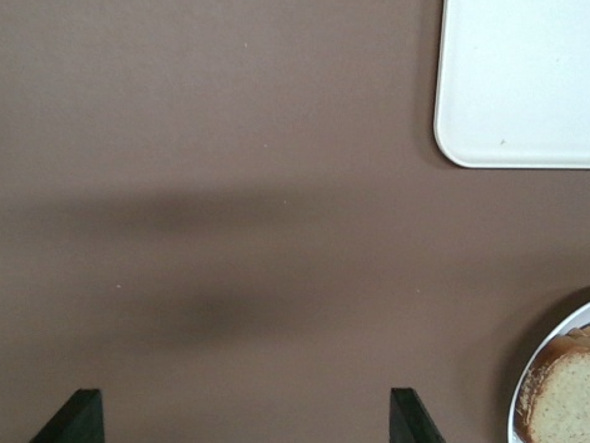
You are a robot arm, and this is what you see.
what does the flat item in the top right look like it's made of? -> It looks like smooth white plastic, though it could be another glossy material.
Which is the more distant of the plate near (574, 325) and point (65, 5)? -> the plate near (574, 325)
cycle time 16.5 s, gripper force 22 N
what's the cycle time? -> 16.5 s
how far apart point (415, 207) and the plate near (574, 325) -> 17.8 cm
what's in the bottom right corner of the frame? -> bread on a round plate
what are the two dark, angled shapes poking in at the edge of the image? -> They look like the tips of the gripper's fingers.
